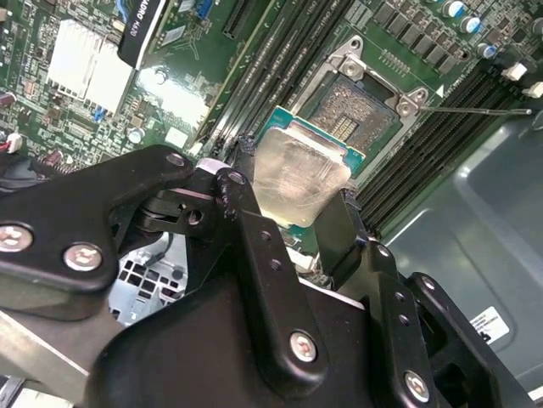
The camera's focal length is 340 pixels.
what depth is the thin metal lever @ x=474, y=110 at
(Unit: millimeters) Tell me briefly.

223 millimeters.

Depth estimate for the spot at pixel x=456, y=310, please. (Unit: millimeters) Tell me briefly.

Around 104 millimeters.

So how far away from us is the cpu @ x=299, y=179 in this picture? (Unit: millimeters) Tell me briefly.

147 millimeters, roughly.

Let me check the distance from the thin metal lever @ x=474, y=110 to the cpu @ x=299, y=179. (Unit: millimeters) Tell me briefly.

Straight line: 155 millimeters.

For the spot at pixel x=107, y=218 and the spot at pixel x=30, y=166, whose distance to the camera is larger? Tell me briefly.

The spot at pixel x=30, y=166, it's more distant.

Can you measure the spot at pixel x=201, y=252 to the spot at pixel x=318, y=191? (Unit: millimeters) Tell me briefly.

Close to 65 millimeters.

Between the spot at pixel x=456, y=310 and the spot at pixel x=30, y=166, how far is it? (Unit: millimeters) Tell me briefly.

Somewhere around 282 millimeters.

